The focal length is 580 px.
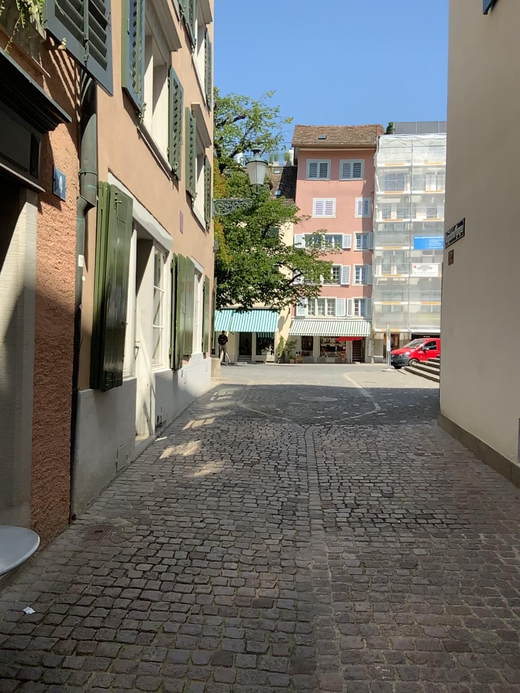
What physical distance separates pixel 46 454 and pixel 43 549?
1.78 ft

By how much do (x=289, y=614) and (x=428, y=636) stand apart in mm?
634

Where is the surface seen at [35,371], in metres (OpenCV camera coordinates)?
(-1.27, 0.15, 3.26)

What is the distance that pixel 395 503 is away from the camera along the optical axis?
14.4 feet

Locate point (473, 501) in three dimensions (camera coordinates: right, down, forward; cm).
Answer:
(164, 120, 446)

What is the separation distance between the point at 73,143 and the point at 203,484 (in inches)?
109

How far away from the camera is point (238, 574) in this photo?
3180 mm

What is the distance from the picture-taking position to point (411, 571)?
10.6 feet

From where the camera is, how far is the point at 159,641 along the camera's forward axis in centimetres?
251

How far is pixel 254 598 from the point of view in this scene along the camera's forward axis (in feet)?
9.57

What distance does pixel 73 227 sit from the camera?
3699 mm

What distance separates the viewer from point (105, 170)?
4621 millimetres

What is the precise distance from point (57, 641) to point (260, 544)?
1.42m

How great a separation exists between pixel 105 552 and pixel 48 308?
147cm

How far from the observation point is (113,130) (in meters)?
4.97

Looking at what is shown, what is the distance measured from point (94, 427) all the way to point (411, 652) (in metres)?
2.89

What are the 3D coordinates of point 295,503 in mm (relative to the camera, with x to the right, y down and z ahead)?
(257, 1199, 4371)

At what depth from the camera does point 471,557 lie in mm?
3414
